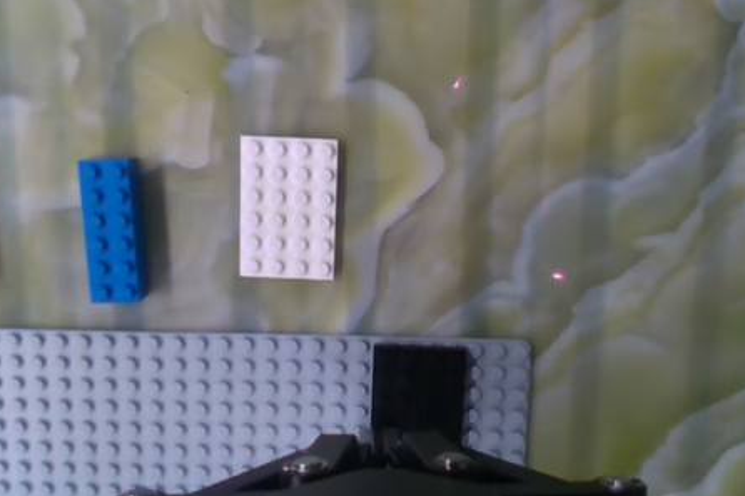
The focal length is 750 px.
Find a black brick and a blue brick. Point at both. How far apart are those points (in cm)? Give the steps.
Black brick: at (418, 389), depth ≈ 26.1 cm
Blue brick: at (111, 231), depth ≈ 24.6 cm
Difference in the image plane ≈ 11.5 cm
Depth difference = 26.1 - 24.6 = 1.5 cm
Distance = √(difference in the image plane² + depth difference²) = √(11.5² + 1.5²) = 11.6 cm
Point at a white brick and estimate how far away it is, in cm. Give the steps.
Location: (289, 206)
Edge pixels: (290, 137), (290, 278)
Apparent span = 278 - 137 = 141 px
True span ≈ 4.7 cm
Distance from the camera = focal length × true span / apparent span = 750 × 4.7 / 141 = 25.0 cm
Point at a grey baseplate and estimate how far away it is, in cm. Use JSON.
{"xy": [57, 418], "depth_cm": 26.7}
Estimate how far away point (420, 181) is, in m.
0.255
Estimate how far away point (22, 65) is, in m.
0.247
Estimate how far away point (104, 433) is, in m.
0.266
